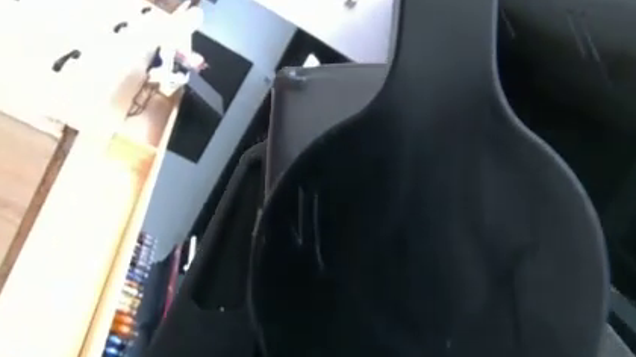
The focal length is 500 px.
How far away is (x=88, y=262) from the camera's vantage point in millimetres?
1061

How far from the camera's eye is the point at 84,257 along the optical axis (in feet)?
3.485

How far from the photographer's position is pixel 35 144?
61.1 cm

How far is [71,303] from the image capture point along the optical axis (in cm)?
94.5

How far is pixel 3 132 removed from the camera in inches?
23.57

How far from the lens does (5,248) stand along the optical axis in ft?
2.135

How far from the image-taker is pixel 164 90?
1.626 m
